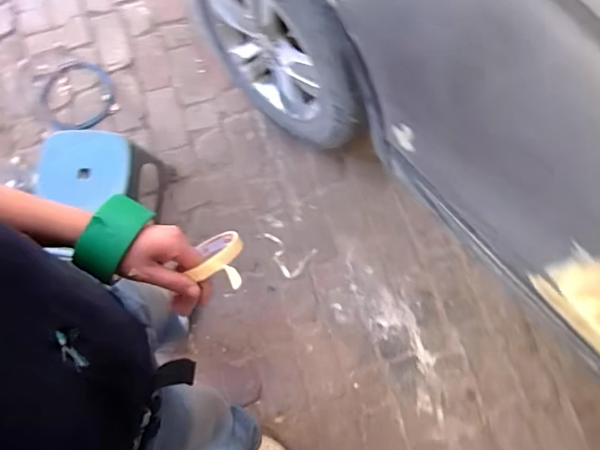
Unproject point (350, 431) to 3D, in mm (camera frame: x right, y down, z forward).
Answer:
(142, 584, 1341)

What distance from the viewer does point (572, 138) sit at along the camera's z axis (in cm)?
69.3

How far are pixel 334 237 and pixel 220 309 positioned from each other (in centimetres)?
41.5

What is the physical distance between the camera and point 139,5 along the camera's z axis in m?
1.60

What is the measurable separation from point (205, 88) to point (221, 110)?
9.4 cm

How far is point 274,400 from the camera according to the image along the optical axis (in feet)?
4.44

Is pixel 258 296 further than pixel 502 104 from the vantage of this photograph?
Yes

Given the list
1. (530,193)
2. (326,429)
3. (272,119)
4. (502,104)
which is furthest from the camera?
(272,119)

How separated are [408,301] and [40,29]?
59.82 inches

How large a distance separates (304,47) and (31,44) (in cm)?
106.8

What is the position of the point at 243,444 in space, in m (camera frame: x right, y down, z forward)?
(-0.148, 0.571, 1.222)

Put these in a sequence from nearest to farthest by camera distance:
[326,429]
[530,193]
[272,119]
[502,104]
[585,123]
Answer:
[585,123] → [502,104] → [530,193] → [326,429] → [272,119]

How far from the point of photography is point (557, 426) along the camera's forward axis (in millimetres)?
1366

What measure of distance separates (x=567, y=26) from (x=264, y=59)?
0.87 m

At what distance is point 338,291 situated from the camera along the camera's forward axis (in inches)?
56.88

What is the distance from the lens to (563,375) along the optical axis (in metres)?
1.42

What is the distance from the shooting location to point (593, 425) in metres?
1.36

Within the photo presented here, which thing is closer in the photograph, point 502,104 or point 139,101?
point 502,104

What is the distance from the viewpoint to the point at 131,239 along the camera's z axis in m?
0.46

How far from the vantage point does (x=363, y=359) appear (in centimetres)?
139.6

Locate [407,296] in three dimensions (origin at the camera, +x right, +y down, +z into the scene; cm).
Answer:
(32.4, 21.6, 144.6)

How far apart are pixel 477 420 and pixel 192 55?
4.728 ft

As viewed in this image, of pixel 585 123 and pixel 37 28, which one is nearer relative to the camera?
pixel 585 123
